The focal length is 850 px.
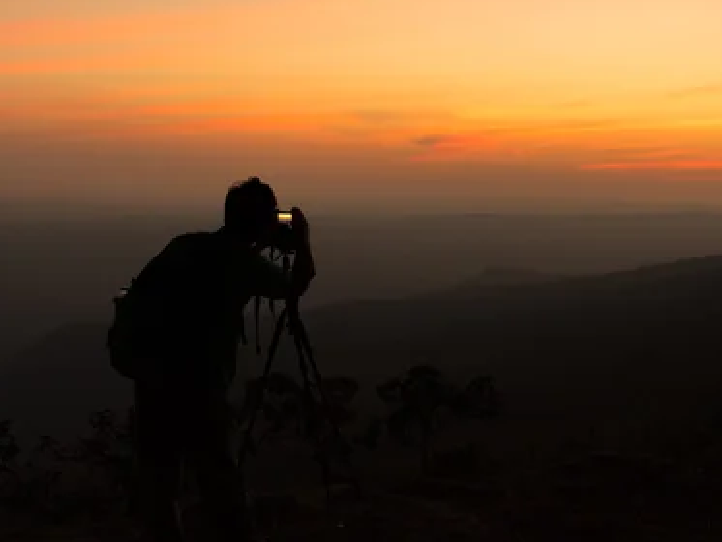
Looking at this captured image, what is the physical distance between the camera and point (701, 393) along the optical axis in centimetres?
3968

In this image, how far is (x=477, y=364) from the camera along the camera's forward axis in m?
77.6

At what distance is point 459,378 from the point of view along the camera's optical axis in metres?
75.2

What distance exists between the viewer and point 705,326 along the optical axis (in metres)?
60.9

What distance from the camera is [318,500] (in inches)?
365

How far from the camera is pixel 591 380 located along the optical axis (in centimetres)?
5911

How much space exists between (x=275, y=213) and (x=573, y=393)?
2101 inches

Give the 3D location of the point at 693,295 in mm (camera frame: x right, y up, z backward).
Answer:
(31156, -2266, -77163)

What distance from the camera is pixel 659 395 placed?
45046 mm

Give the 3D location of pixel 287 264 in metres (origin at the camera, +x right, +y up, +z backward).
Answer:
(-0.53, 0.05, -6.18)

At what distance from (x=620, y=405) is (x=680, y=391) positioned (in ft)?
14.5

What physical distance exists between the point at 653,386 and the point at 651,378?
275 centimetres

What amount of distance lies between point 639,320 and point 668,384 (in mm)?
24908

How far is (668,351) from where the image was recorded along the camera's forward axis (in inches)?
2271

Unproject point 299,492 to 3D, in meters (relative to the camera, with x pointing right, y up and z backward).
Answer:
(-0.74, -2.64, -10.16)

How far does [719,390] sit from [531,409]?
61.1 feet

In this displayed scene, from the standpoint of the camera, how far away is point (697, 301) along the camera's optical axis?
73430 mm

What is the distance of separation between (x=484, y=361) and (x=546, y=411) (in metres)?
24.5
